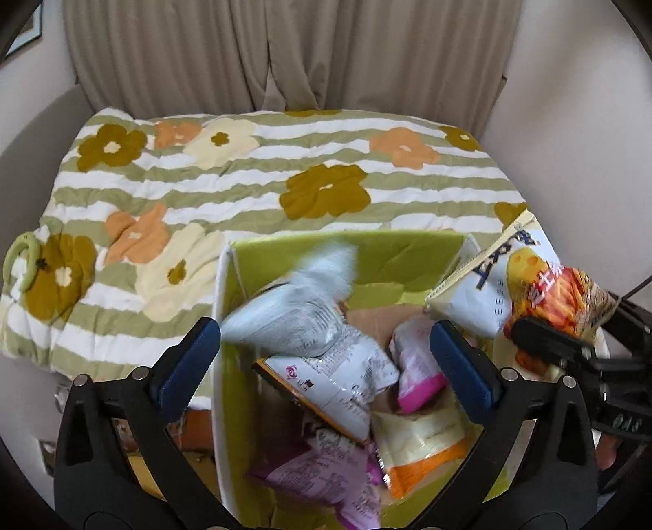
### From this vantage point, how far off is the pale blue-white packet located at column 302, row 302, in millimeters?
186 mm, roughly.

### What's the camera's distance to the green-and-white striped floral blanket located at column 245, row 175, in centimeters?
The camera is 71 cm from the green-and-white striped floral blanket located at column 245, row 175.

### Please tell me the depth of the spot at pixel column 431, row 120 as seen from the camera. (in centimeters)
113 cm.

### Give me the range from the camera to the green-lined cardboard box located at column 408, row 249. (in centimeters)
Somewhere near 24 cm.

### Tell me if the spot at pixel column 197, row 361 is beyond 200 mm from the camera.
No

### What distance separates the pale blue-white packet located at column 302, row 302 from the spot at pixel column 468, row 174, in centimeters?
I get 94 cm.

